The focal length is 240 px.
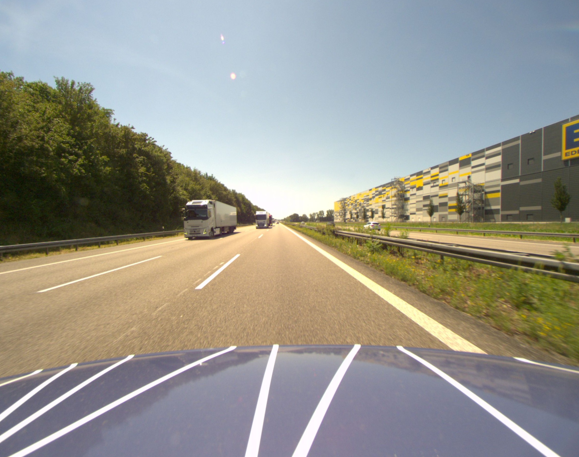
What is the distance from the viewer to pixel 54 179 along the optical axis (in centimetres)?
1707

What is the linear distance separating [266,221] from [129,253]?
40.6m

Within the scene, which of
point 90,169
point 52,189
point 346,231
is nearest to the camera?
point 346,231

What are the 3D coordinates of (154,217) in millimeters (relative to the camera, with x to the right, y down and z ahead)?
(-19192, -1528, 33036)

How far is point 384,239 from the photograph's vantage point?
1078 cm

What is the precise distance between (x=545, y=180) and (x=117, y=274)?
4108 inches

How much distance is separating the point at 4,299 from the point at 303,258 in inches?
351

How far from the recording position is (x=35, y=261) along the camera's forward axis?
11282 mm

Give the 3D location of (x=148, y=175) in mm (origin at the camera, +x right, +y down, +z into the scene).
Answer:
(-19189, -7196, 31498)

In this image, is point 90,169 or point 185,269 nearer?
point 185,269

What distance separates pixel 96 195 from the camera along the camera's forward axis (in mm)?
22222

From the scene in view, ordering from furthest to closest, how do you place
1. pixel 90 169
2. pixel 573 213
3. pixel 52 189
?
pixel 573 213 → pixel 90 169 → pixel 52 189

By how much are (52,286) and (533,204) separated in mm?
107945

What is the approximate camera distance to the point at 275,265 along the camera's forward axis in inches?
356

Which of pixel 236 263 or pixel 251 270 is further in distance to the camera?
pixel 236 263

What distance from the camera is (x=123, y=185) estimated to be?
27114 mm

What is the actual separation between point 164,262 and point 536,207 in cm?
10359

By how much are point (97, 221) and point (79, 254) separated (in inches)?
443

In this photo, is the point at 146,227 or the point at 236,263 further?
the point at 146,227

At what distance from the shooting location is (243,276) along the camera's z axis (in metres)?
7.35

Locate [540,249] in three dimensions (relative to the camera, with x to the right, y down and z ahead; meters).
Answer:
(15.20, 1.27, 15.60)

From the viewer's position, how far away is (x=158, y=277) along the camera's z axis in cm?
731

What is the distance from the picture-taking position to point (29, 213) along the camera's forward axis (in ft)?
50.6
